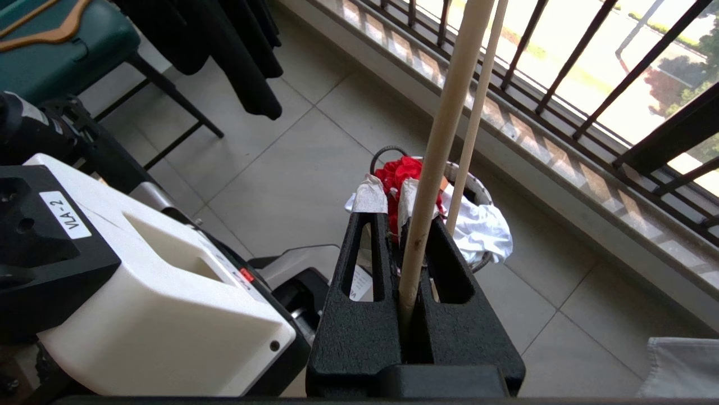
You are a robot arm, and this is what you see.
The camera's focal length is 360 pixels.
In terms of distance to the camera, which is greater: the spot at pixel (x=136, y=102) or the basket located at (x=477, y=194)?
the spot at pixel (x=136, y=102)
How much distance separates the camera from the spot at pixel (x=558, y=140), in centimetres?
about 108 centimetres
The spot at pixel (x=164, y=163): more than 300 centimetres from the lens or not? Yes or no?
no
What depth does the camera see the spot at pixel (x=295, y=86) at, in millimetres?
about 1595 millimetres
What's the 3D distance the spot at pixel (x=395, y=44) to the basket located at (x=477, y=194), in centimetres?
about 61 centimetres
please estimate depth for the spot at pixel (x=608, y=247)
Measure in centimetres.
about 116 centimetres
